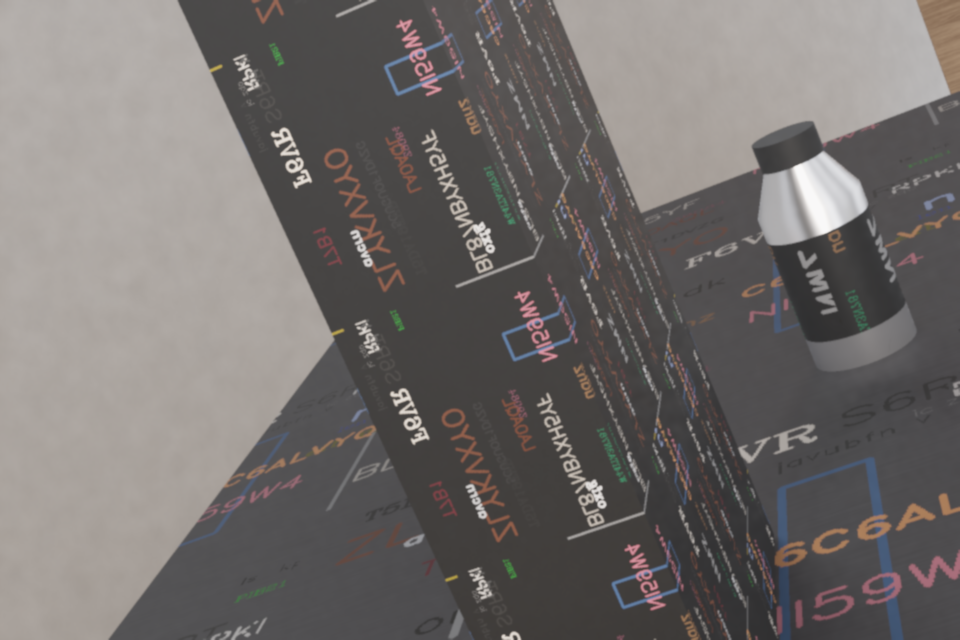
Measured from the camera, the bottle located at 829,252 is 0.79 metres away.
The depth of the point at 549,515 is 0.46 metres.
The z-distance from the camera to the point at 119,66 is 3.44 metres.
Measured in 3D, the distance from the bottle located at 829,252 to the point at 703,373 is 0.17 metres.
